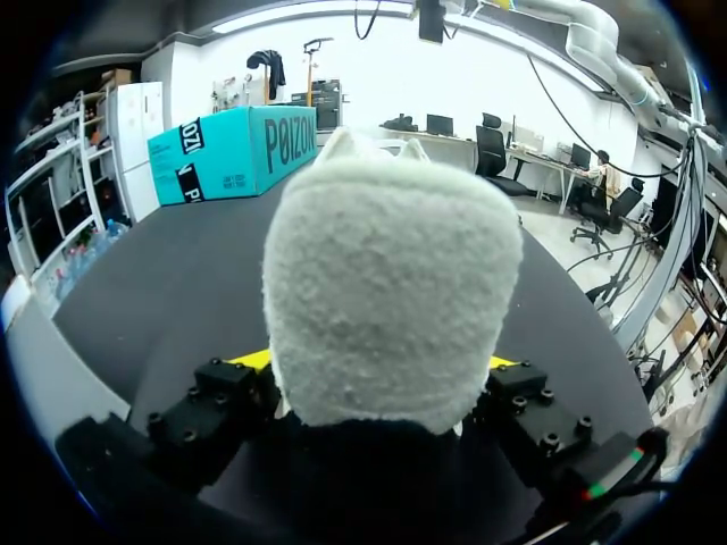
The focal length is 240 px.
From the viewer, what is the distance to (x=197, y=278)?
0.603 ft

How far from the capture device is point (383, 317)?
0.158 feet

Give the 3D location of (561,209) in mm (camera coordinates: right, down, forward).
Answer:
(2780, -824, 2545)

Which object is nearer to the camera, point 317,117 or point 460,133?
point 317,117

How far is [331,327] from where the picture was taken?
5.0 centimetres

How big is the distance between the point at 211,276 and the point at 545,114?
422.2 cm

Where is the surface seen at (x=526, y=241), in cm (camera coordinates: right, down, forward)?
(21.2, -3.4, 27.0)

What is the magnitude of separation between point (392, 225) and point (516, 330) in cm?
15.9

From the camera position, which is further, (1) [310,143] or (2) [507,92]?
(2) [507,92]

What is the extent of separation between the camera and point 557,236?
1989 mm

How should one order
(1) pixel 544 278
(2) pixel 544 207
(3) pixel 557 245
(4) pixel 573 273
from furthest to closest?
(2) pixel 544 207 → (3) pixel 557 245 → (4) pixel 573 273 → (1) pixel 544 278

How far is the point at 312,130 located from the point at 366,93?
98.88 inches

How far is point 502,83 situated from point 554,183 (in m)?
1.783

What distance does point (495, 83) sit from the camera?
217.6cm

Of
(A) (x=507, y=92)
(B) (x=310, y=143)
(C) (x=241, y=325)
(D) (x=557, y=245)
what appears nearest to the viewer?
(C) (x=241, y=325)

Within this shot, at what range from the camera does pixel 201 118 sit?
27.0 centimetres

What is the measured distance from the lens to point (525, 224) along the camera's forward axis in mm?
2142

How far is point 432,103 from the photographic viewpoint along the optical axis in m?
2.445

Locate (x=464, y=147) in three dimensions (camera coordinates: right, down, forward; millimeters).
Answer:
(1314, -1653, 2824)

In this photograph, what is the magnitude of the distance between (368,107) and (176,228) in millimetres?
2963

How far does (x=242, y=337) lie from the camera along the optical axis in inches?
5.44

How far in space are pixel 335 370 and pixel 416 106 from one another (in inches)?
127.10

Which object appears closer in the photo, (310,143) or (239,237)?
(239,237)
